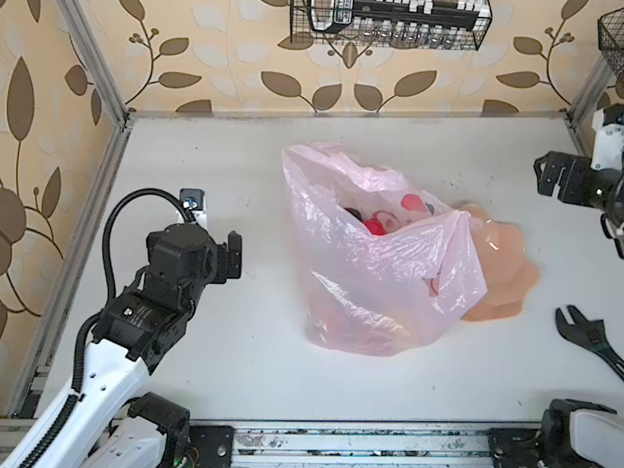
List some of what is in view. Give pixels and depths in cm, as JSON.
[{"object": "black adjustable wrench", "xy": [578, 331], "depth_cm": 87.2}]
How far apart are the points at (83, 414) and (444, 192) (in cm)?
82.2
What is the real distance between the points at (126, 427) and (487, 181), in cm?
85.2
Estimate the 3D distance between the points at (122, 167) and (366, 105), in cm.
62.1
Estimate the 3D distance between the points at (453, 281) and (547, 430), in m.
0.247
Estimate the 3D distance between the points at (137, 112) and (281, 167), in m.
0.687
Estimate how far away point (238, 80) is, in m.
1.185
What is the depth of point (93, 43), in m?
1.092
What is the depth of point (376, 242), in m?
0.723
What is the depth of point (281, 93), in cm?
121.8
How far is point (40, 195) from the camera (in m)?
0.946
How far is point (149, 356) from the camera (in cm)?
53.3
